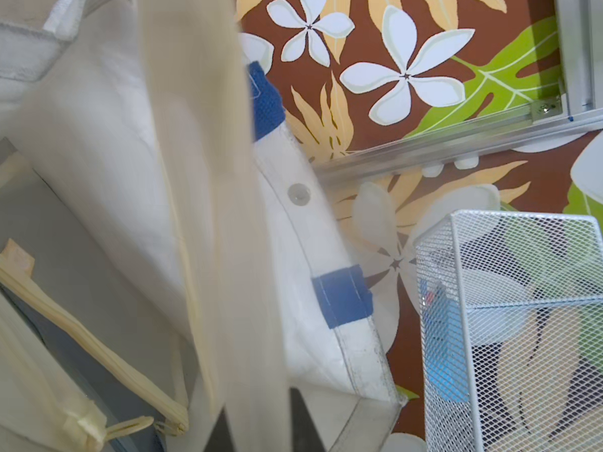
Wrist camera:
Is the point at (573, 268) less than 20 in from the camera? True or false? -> True
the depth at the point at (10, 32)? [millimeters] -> Looks like 86 mm.
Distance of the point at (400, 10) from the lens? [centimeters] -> Roughly 35.8 cm.
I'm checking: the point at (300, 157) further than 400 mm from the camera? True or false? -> False
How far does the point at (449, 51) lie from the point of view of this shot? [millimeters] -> It's roughly 385 mm from the lens.
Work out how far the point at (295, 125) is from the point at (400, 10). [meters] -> That's roughly 0.204 m.
